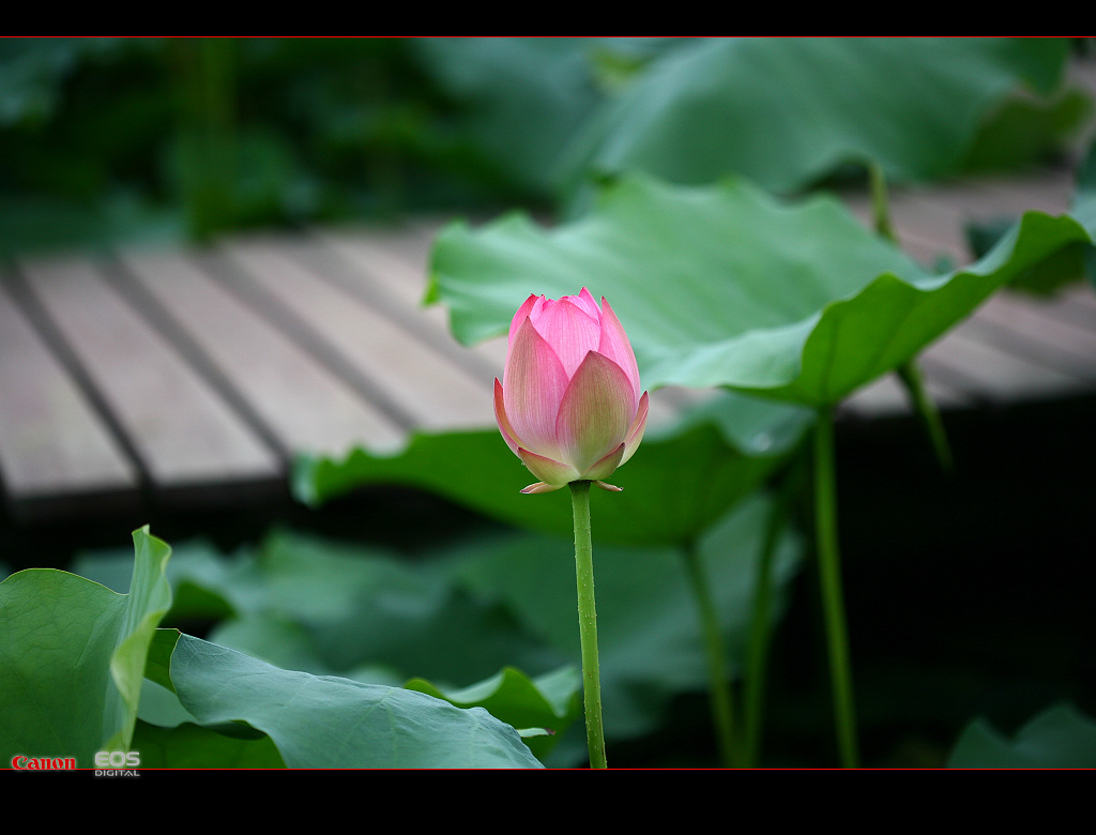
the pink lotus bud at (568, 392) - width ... 8.5 cm
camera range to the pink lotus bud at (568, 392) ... 88.3 cm
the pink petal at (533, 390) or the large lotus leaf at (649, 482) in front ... the pink petal
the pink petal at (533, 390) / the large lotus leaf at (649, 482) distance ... 45.1 cm
